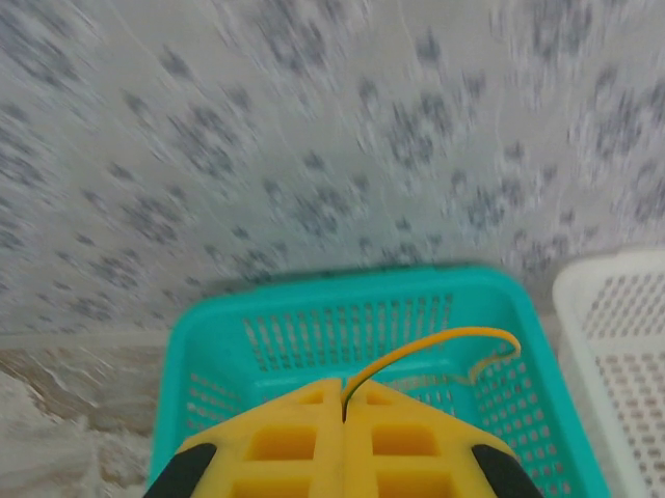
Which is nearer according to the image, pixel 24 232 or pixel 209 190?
pixel 209 190

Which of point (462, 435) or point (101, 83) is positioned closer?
point (462, 435)

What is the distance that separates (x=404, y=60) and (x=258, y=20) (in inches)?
2.63

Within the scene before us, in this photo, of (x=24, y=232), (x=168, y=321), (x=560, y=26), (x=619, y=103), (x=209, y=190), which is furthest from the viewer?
(x=168, y=321)

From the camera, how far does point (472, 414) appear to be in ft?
1.113

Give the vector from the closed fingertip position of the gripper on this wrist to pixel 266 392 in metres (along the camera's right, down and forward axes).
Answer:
(-0.065, 0.093, 0.271)

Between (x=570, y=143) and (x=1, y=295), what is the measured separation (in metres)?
0.464

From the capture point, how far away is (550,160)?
0.786ft

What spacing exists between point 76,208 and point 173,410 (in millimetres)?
147

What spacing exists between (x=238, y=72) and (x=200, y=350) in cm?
20.1

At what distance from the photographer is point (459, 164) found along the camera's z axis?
240 millimetres

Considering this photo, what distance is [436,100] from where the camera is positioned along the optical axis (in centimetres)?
20.4

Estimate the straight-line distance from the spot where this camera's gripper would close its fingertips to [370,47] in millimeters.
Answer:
153

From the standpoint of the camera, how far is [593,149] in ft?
0.765

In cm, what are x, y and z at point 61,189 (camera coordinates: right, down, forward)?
(-17.1, -3.8, 25.1)

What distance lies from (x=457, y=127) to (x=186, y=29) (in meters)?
0.139

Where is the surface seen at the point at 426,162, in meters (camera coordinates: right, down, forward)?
(0.052, -0.051, 0.239)

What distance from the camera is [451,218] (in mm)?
283

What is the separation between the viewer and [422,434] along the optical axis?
0.070 metres

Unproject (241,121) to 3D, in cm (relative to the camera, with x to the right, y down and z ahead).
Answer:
(-5.0, -6.7, 21.2)

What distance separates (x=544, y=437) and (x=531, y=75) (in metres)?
0.220

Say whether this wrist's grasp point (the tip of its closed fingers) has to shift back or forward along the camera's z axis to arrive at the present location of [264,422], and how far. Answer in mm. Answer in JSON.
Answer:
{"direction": "back", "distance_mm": 22}

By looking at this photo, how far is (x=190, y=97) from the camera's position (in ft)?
0.654

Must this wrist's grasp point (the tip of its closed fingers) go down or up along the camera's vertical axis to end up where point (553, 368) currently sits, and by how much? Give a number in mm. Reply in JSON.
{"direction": "down", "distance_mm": 43}

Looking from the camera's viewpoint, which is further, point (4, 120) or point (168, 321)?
point (168, 321)

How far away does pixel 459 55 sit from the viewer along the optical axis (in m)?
0.185

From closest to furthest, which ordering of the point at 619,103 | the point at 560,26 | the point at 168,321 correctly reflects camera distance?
the point at 560,26 → the point at 619,103 → the point at 168,321
